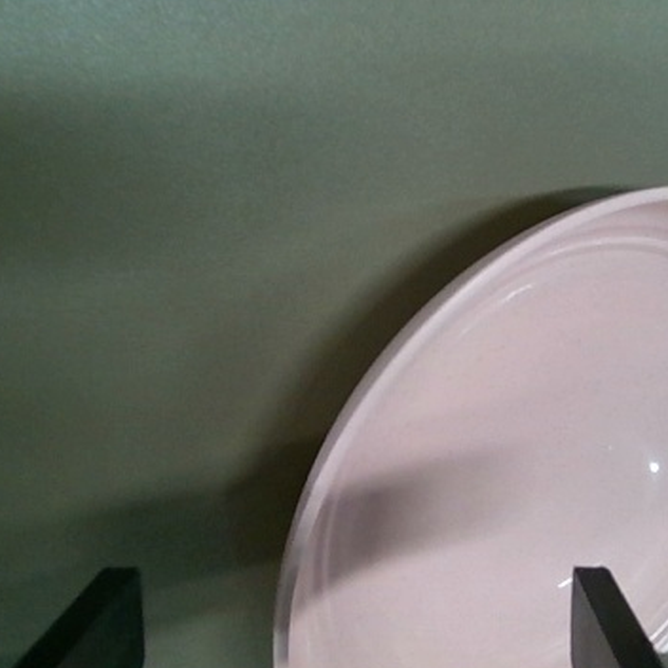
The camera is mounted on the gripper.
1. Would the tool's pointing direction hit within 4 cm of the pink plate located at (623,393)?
nope
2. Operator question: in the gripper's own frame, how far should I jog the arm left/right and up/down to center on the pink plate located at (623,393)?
7.4 cm to the right; 3.2 cm up
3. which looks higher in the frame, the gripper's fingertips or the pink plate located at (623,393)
the pink plate located at (623,393)
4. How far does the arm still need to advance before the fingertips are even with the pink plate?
5.2 cm
